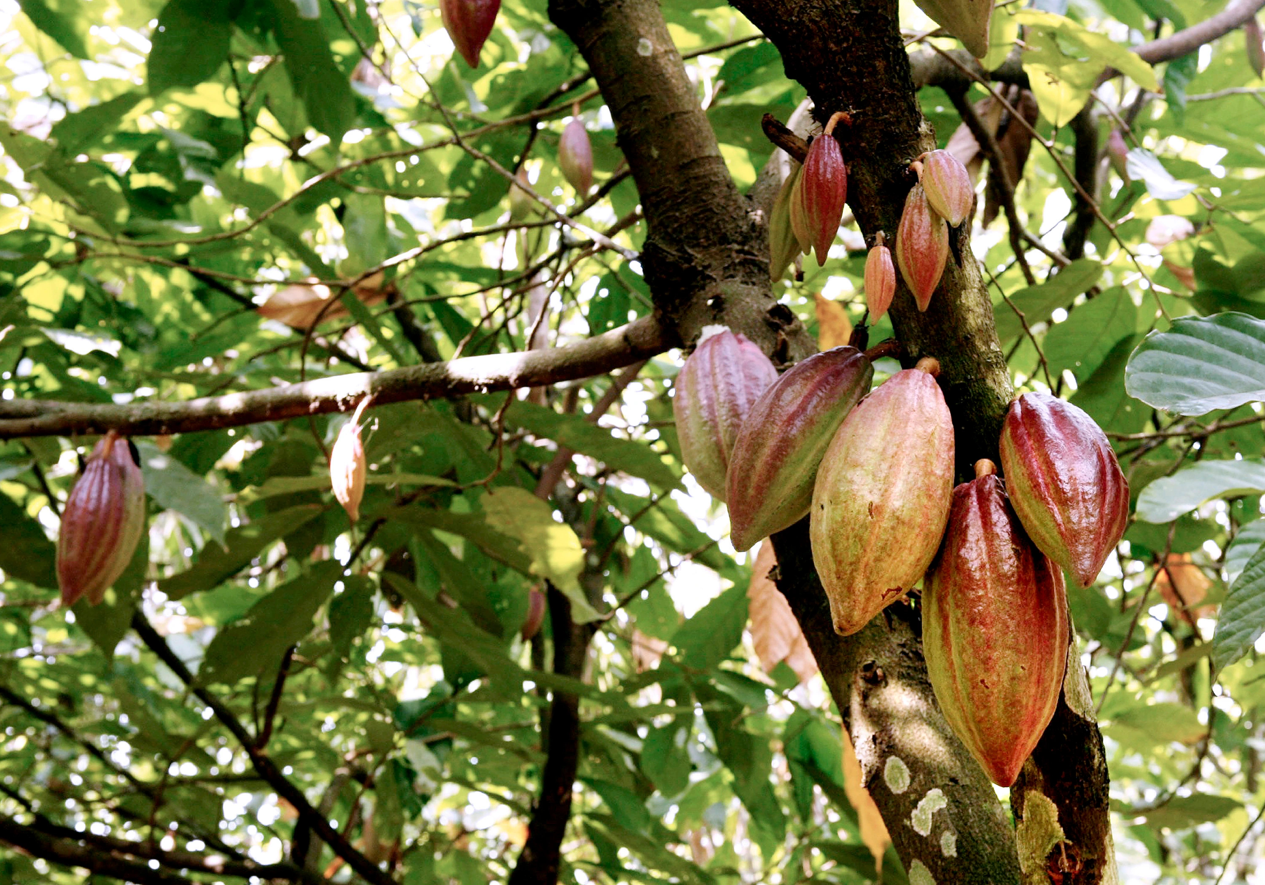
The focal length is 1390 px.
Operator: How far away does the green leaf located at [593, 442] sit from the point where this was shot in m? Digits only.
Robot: 1.368
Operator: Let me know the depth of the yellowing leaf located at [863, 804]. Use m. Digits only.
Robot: 1.283
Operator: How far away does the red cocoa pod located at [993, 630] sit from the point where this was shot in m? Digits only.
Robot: 0.701
